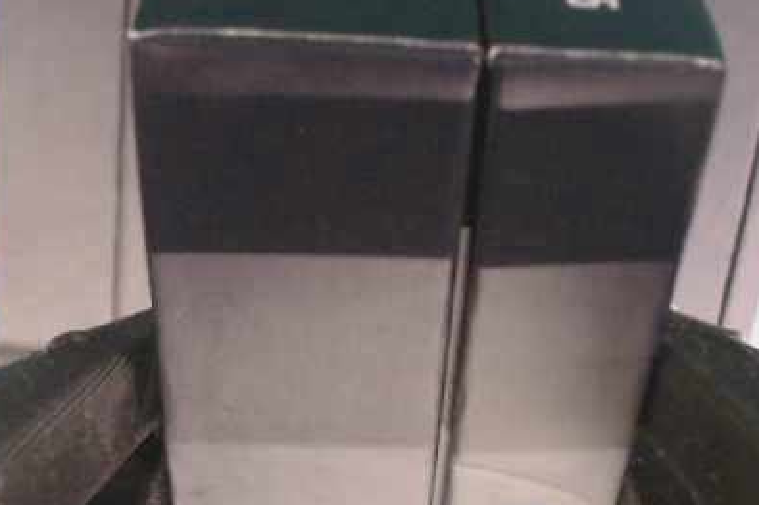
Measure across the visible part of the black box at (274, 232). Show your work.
Real span ≈ 2.6 cm
Opposite edges: (148, 232), (458, 232)
Apparent span = 458 - 148 = 310 px
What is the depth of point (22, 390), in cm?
10.9
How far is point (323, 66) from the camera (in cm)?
9.5
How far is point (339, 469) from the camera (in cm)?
12.8
